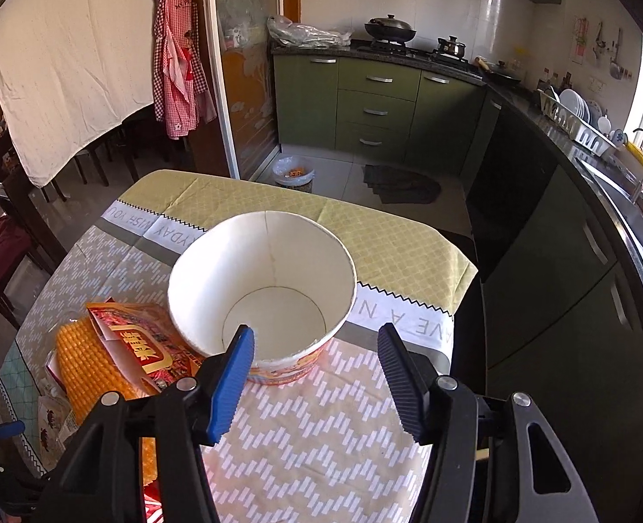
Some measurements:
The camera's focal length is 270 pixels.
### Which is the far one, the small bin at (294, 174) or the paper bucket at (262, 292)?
small bin

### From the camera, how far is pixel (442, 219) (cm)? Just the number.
146.9

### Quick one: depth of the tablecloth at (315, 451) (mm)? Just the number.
196

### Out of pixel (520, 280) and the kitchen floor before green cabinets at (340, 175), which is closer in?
pixel (520, 280)

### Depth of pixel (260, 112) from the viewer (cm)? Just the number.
144.2

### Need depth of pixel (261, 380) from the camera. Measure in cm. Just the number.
21.3

